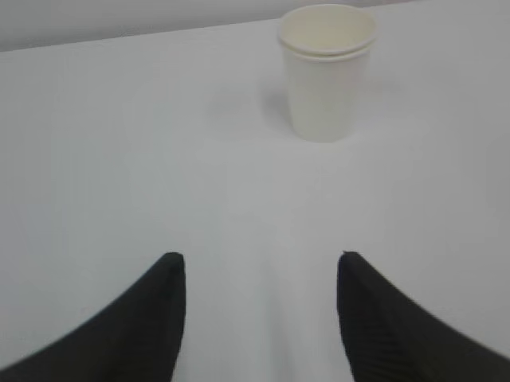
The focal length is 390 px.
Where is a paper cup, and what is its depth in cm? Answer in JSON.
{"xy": [326, 75], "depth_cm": 27.5}
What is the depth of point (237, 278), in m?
0.242
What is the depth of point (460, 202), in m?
0.272
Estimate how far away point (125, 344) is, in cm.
7.3
